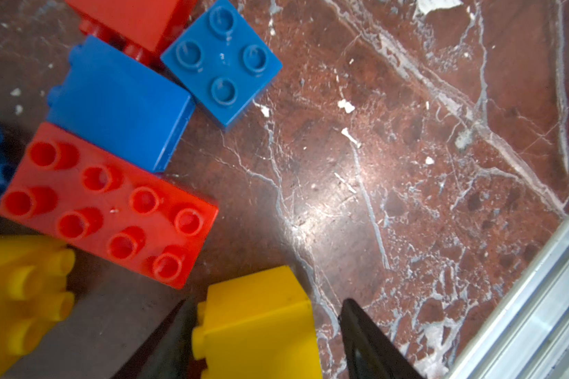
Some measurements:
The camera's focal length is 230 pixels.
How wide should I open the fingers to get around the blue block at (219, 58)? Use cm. It measures about 3.2 cm.
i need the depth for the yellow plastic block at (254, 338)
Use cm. About 7.9 cm from the camera.
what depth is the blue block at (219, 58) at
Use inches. Depth: 3.3 in.
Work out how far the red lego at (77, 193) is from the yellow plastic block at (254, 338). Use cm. That's roughly 7.6 cm.
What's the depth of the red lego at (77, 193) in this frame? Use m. I'd say 0.079 m.
